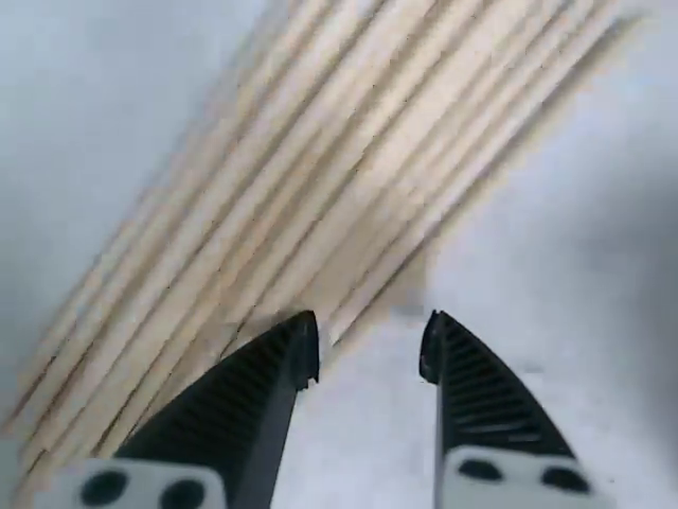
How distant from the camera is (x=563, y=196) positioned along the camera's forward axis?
13.5 centimetres

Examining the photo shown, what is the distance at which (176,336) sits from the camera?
0.149m

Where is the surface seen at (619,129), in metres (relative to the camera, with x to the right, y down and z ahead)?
(0.078, -0.032, 0.131)

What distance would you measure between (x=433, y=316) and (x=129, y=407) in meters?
0.101

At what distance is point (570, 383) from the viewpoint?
144 mm

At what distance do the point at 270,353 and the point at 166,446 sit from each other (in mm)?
34

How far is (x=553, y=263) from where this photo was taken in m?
0.139

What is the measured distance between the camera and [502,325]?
0.143 meters

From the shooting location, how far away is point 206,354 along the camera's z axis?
0.149m

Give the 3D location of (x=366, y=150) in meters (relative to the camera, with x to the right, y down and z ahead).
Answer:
(0.009, -0.028, 0.136)

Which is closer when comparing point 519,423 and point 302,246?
point 519,423

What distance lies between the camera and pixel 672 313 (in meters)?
0.139

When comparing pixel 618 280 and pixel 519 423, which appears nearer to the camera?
pixel 519 423

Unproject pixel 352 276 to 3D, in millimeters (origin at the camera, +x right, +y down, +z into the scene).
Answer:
(6, 8, 143)

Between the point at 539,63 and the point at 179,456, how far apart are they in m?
0.126

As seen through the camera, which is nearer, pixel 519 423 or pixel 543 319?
pixel 519 423

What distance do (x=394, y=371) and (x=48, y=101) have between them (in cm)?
12.9

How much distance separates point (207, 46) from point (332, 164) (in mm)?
48

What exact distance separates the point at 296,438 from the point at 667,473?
11.6cm

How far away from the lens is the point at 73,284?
148 millimetres

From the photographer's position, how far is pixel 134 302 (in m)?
0.148
